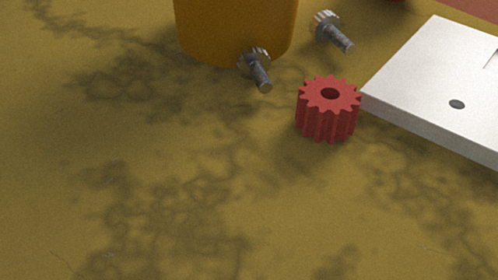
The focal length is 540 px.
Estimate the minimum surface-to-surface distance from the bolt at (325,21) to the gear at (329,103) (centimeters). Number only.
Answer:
4.0
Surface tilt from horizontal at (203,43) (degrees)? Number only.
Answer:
86
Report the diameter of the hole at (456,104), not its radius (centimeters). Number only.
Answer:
0.9
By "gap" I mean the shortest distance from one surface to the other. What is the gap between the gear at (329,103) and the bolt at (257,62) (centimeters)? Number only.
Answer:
1.7
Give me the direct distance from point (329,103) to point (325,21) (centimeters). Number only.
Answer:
8.4
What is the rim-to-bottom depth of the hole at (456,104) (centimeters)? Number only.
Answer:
0.4
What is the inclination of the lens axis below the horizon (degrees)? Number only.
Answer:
44
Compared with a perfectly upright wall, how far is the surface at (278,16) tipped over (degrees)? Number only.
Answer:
2
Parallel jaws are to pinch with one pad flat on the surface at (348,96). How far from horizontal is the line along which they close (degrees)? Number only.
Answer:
90
